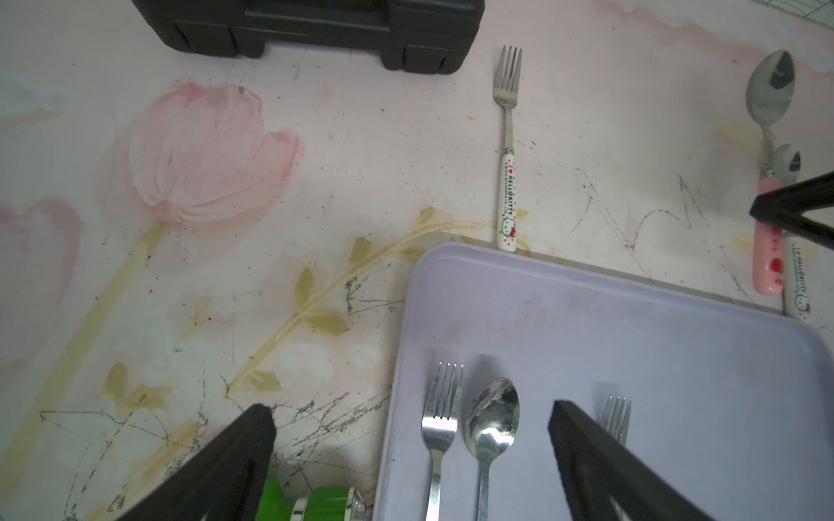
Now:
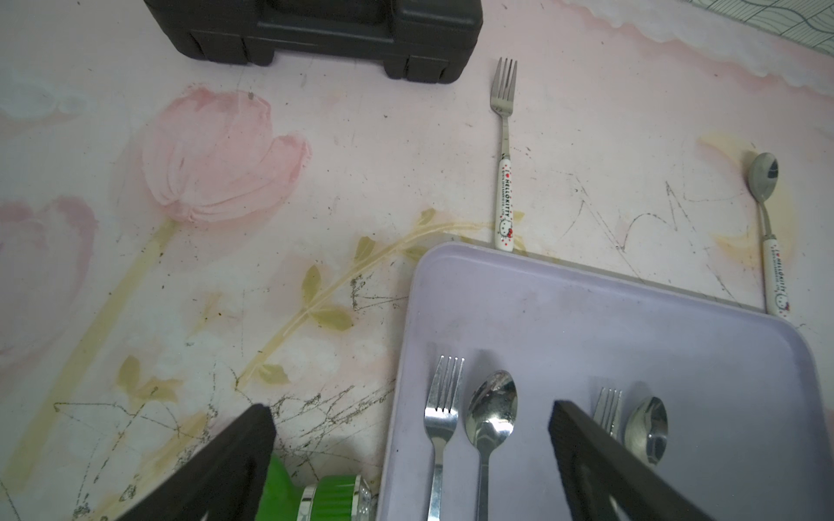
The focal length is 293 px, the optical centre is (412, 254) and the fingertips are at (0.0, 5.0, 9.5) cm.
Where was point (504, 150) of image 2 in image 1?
[508, 144]
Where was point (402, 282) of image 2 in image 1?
[399, 284]
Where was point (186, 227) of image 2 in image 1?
[174, 229]
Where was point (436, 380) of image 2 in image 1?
[434, 387]
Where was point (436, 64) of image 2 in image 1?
[435, 53]
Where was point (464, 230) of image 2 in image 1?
[465, 229]
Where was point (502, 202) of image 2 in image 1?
[505, 199]
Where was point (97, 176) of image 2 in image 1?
[82, 176]
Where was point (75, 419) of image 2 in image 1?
[61, 428]
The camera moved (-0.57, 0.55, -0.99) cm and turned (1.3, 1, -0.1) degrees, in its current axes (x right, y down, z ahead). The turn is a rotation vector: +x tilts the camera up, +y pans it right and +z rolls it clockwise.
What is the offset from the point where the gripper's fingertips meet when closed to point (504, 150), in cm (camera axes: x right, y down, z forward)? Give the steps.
Same point in image 1: (508, 144)
Lens distortion: small
Without the rotation = (508, 144) rotated by (-1.3, -1, 0.1) degrees = (502, 152)
Shift in x = 502 − 504 = -2 px, too small to triangulate
Depth ≈ 26.6 cm
Right of the camera ≈ 8.4 cm
Down from the camera ≈ -8.9 cm
Offset = (right, down, depth) − fingertips = (8.4, -8.9, 26.6) − (0.0, 5.0, 9.5) = (8.4, -13.9, 17.1) cm
Between the fingers? no
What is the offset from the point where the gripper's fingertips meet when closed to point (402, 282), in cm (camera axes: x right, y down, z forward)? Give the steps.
Same point in image 1: (399, 284)
Lens distortion: small
Without the rotation = (399, 284) rotated by (-1.3, -1, 0.1) degrees = (394, 291)
Shift in y = 291 − 282 = 9 px, too small to triangulate
Depth ≈ 22.5 cm
Right of the camera ≈ -0.8 cm
Down from the camera ≈ 2.0 cm
Offset = (right, down, depth) − fingertips = (-0.8, 2.0, 22.5) − (0.0, 5.0, 9.5) = (-0.8, -3.0, 13.0) cm
Between the fingers? no
